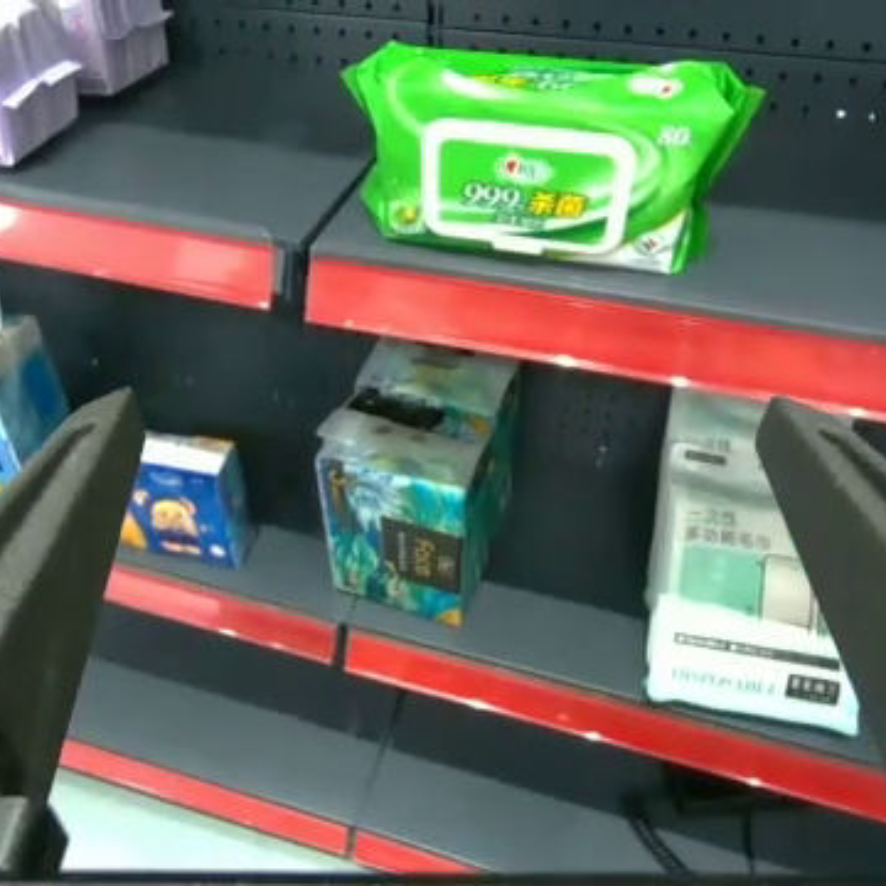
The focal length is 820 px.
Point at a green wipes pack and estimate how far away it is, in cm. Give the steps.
Location: (547, 156)
Opposite edges: (378, 150), (719, 169)
Apparent size = √((719 − 378)² + (169 − 150)²) = 342 px
Real size ≈ 18.6 cm
Depth = focal length × real size / apparent size = 820 × 18.6 / 342 = 44.6 cm
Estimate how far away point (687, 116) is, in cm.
41.0
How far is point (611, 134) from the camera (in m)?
0.418
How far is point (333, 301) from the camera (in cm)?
49.5
